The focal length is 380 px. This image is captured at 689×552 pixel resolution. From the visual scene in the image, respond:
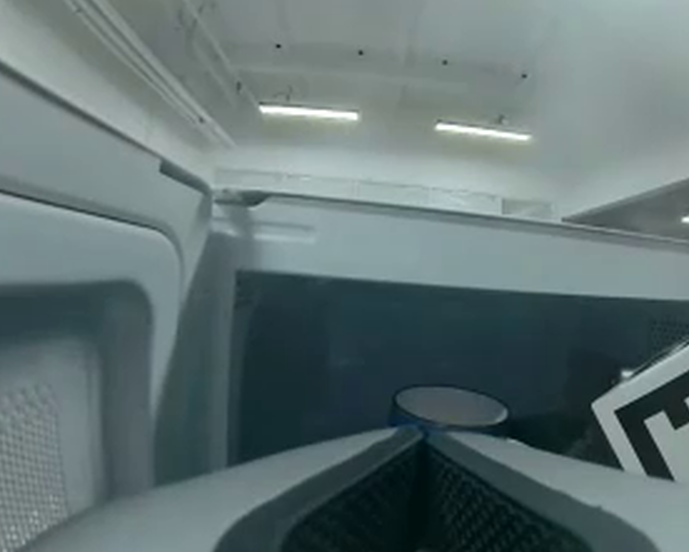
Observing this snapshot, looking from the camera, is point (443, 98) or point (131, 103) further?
point (443, 98)

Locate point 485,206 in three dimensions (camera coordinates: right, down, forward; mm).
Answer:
(2208, -1107, 5585)

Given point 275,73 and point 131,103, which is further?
point 275,73

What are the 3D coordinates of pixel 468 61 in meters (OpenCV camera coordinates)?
(1.533, -2.826, 4.284)

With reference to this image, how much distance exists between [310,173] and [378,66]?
6.240 ft

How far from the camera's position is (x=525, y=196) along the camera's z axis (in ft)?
18.19

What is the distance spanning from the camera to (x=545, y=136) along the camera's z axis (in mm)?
5287

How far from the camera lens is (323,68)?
15.847ft

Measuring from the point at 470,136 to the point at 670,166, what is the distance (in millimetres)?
3175

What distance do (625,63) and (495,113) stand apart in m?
2.33

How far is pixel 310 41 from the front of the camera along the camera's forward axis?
421.7 centimetres

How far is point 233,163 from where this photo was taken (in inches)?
228.36

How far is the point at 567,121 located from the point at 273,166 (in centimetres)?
456.7

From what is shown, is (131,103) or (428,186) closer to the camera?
(131,103)

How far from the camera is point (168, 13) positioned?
3.60 metres

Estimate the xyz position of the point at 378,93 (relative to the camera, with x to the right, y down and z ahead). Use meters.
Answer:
(0.447, -2.798, 5.400)

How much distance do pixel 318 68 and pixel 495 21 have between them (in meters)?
2.48

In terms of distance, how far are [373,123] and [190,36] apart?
2904 millimetres

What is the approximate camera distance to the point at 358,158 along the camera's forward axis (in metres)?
5.70

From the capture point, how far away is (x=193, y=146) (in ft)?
17.64

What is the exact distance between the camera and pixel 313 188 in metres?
5.74
